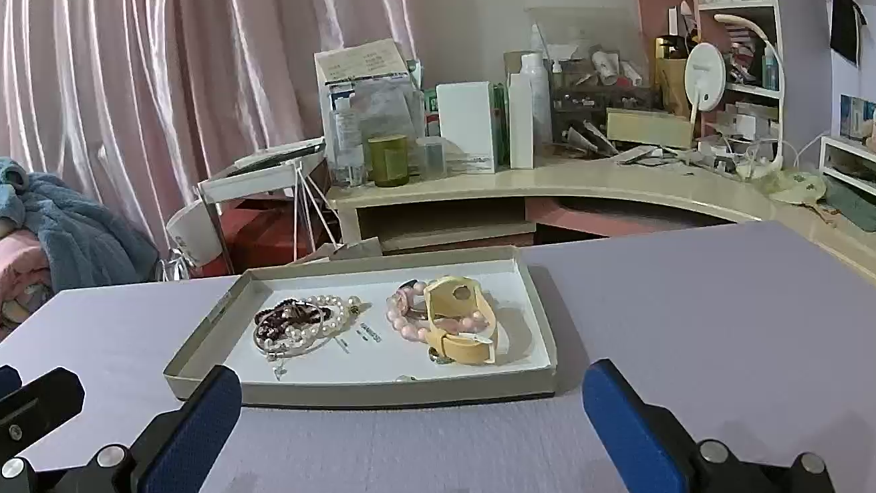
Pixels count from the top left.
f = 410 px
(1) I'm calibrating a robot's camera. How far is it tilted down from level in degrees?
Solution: 23 degrees.
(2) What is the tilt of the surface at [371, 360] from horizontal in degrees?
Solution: 1 degree.
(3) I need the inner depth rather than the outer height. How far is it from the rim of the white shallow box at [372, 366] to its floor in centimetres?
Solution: 2.6 centimeters.
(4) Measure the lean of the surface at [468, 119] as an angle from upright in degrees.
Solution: 1 degree.
